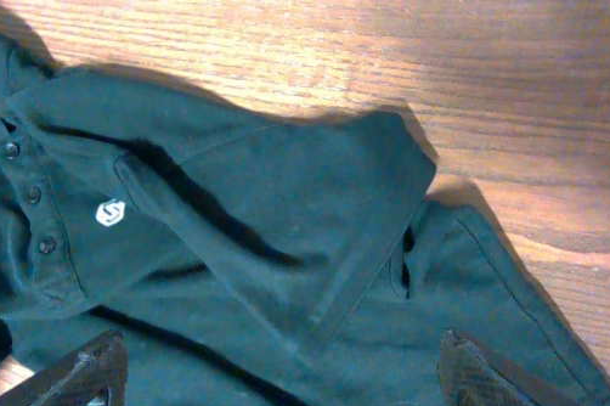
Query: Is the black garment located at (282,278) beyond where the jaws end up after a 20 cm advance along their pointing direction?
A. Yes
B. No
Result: B
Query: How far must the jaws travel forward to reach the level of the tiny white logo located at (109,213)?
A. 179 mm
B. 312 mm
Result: A
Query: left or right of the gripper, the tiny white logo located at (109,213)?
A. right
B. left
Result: B
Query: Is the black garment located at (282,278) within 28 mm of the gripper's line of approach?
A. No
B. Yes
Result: A
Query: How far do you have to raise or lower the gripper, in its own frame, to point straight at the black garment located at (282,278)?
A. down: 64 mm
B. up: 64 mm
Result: A
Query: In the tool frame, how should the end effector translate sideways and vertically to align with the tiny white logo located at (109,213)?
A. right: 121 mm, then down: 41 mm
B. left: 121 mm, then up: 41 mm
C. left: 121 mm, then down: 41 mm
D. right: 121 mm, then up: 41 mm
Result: C
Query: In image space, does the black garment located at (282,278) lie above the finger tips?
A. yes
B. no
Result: A
